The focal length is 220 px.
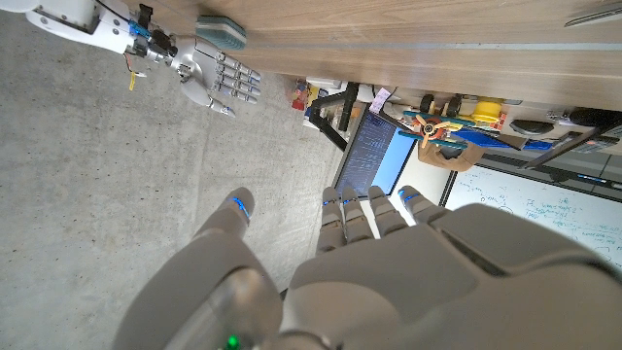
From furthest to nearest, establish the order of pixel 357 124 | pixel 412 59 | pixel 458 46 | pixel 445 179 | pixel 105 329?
pixel 445 179 → pixel 105 329 → pixel 357 124 → pixel 412 59 → pixel 458 46

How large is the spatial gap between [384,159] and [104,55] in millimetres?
1076

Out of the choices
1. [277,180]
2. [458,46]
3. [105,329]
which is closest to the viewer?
[458,46]

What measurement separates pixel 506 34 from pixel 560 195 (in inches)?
74.69

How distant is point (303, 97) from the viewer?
1213mm

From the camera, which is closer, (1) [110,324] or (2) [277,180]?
(1) [110,324]

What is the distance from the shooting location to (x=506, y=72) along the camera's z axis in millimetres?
412

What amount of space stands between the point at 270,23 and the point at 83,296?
3.547 feet

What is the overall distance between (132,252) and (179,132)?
492mm

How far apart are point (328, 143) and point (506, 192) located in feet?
4.693

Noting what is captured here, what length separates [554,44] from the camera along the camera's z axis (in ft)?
0.990

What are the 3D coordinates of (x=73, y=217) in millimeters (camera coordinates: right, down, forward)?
(-787, 96, 710)

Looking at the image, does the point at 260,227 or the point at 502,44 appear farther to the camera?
the point at 260,227

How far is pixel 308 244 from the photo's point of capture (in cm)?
206.0

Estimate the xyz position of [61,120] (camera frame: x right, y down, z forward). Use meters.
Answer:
(-0.737, -0.178, 0.634)

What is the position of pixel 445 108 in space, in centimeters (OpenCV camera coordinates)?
(48.1, -25.6, 77.4)

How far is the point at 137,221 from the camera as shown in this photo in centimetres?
86.6

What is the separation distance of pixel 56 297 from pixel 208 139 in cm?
72.0

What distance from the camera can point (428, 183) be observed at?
217.4 centimetres

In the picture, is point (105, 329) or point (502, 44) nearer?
point (502, 44)

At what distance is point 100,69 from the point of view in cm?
66.9

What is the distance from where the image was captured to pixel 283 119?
4.297ft

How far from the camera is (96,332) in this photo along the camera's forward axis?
872 mm
